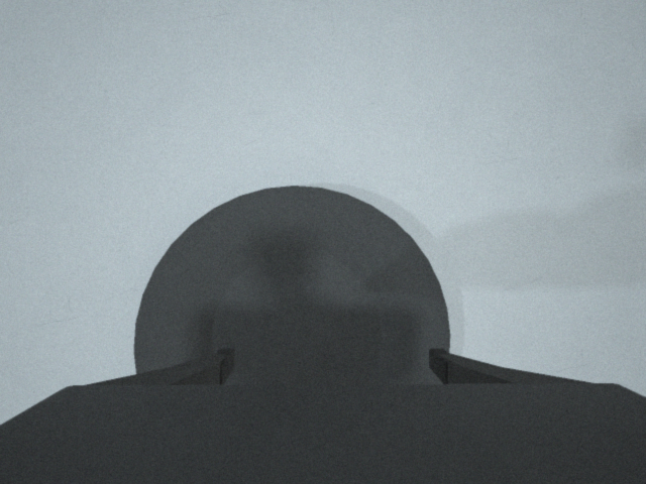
the depth at the surface at <142, 4> in cm?
Answer: 21.9 cm
How much distance separates the camera from the plate @ <296, 293> in cm?
Answer: 22.1 cm
Estimate the camera's range to the surface at <558, 162>. (Unit: cm)
Answer: 24.0 cm
Distance, the surface at <293, 54> to the plate @ <296, 293> in cm?
Answer: 20.4 cm
Compute the depth of the surface at <293, 54> in camera coordinates. (Unit: cm)
Answer: 22.7 cm
